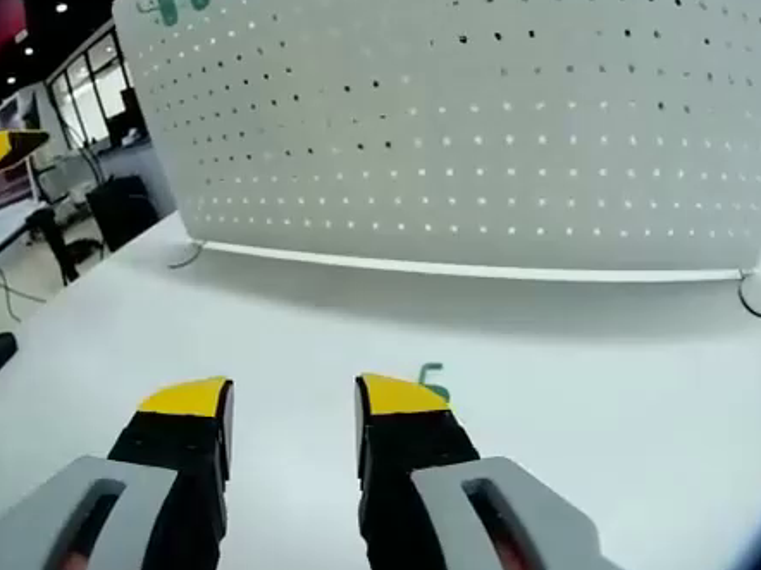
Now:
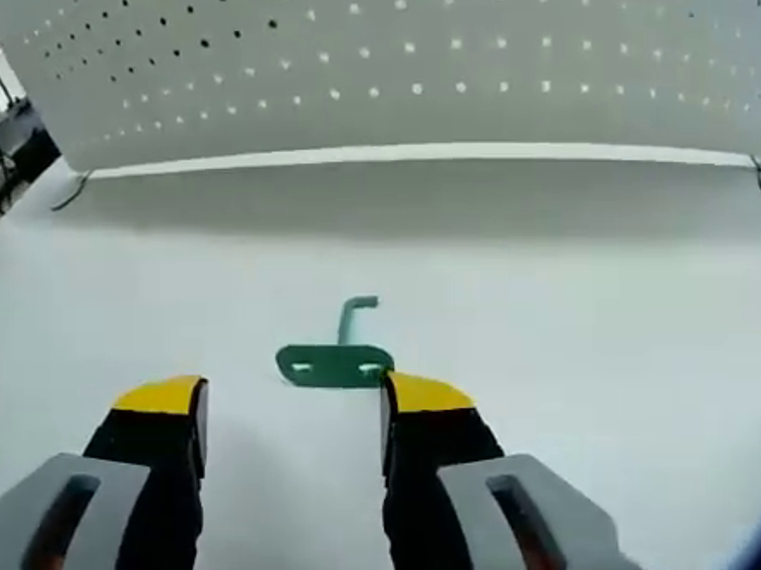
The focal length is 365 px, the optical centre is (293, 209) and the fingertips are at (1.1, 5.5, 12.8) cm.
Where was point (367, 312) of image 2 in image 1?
[434, 373]
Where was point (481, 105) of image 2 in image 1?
[523, 242]
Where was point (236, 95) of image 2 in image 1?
[350, 195]
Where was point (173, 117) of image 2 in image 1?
[292, 210]
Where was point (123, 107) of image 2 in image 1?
[248, 193]
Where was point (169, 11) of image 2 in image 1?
[309, 128]
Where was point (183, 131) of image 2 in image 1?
[295, 223]
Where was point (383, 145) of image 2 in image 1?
[450, 264]
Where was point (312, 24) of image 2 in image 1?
[417, 151]
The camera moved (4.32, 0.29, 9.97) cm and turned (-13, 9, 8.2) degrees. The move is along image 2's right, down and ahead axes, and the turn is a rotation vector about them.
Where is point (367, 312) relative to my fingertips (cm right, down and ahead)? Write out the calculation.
Match in image 1: (434, 373)
Lens distortion: too large to triangulate
Depth ~ 15.3 cm
Right of the camera ~ 3.3 cm
Down from the camera ~ 4.5 cm
Offset = (right, down, depth) - fingertips = (3.3, 4.5, 15.3) - (1.1, 5.5, 12.8) = (2.2, -1.0, 2.5) cm
Between the fingers? no
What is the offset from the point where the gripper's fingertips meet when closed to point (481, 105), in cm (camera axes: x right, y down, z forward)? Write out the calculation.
Match in image 1: (523, 242)
Lens distortion: too large to triangulate
Depth ~ 18.6 cm
Right of the camera ~ 10.9 cm
Down from the camera ~ -6.0 cm
Offset = (right, down, depth) - fingertips = (10.9, -6.0, 18.6) - (1.1, 5.5, 12.8) = (9.8, -11.5, 5.8) cm
Between the fingers? no
